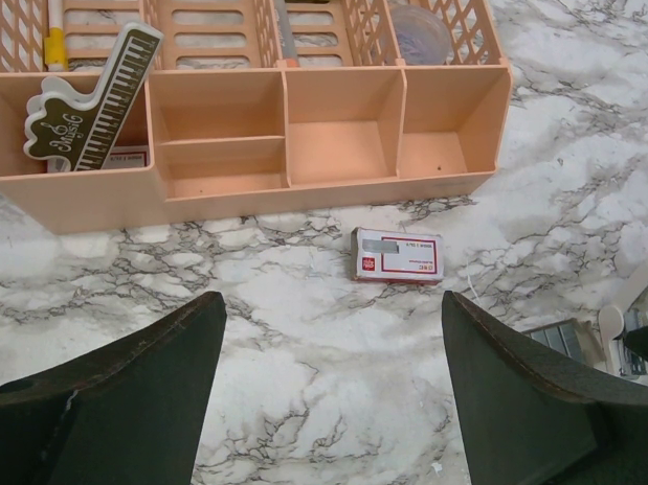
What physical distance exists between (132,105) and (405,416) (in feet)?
0.884

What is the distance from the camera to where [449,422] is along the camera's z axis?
322mm

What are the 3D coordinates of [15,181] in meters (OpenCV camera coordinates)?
(-0.159, -0.032, 0.243)

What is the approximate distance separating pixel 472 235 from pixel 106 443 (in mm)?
335

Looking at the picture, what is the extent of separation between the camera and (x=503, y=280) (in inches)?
14.25

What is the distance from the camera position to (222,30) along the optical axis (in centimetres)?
38.8

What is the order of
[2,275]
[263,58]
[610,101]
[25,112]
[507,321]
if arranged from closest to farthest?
[25,112] → [2,275] → [507,321] → [263,58] → [610,101]

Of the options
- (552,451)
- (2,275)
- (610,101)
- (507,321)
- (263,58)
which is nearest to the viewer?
(552,451)

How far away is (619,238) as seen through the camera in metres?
0.392

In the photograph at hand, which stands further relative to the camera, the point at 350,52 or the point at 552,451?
the point at 350,52

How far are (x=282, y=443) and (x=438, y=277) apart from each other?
0.524 ft

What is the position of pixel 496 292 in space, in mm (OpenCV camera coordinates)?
(140, 40, 358)

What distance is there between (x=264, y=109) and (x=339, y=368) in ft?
0.617

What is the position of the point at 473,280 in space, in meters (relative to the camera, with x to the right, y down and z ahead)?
(0.121, 0.031, 0.358)

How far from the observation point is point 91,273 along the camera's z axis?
0.317 meters

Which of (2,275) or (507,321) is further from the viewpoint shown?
(507,321)

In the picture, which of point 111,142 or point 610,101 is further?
point 610,101

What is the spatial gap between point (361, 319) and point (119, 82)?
0.217 meters

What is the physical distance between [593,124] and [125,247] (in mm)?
433

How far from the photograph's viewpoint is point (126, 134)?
0.308 metres

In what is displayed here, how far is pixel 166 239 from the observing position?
0.331 metres

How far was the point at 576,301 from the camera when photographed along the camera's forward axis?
1.202ft

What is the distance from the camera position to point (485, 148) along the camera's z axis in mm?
354
